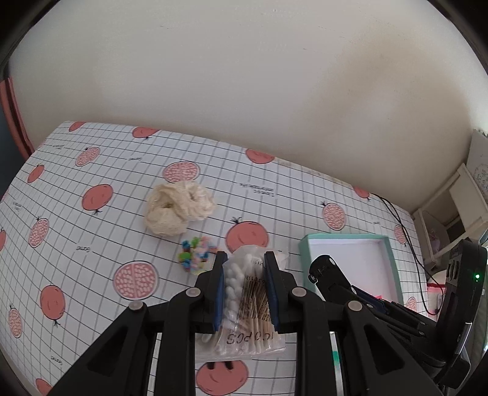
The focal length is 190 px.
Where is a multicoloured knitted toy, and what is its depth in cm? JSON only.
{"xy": [194, 256], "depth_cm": 21.1}
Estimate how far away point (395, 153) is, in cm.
37.0
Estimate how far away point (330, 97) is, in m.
0.317
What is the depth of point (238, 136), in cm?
43.3
